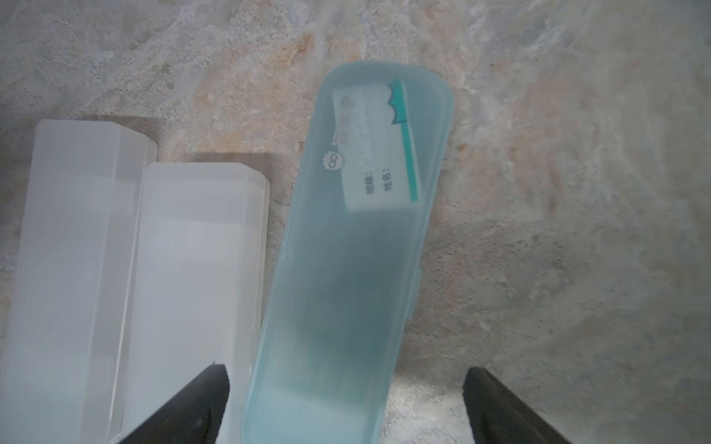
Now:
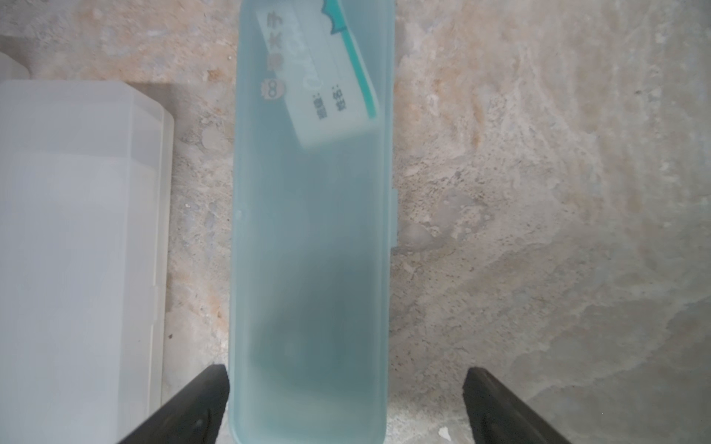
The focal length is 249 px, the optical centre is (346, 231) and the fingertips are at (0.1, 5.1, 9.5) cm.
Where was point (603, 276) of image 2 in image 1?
[700, 348]
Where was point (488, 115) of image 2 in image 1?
[566, 181]
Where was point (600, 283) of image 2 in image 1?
[697, 354]
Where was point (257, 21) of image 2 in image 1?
[332, 102]
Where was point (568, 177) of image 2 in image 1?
[656, 244]
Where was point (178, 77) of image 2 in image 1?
[274, 147]
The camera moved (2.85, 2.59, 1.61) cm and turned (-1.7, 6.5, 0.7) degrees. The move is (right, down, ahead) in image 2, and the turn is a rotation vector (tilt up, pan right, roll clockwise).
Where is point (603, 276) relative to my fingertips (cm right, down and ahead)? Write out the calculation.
In image 1: (700, 348)
Lens distortion: small, but non-square pixels can throw off triangulation
Estimated depth ~ 12.7 cm
Right of the camera ~ 13.2 cm
Down from the camera ~ 2.1 cm
From the fingertips = (right, down, depth) - fingertips = (13.2, 2.1, 12.7) - (0.1, 5.1, 9.5) = (13.1, -3.0, 3.2) cm
Between the fingers? no
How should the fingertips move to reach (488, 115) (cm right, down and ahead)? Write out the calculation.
In image 1: (566, 181)
Lens distortion: small, but non-square pixels can throw off triangulation
Estimated depth ~ 13.1 cm
Right of the camera ~ 7.5 cm
Down from the camera ~ -5.7 cm
From the fingertips = (right, down, depth) - fingertips = (7.5, -5.7, 13.1) - (0.1, 5.1, 9.5) = (7.4, -10.8, 3.6) cm
Between the fingers? no
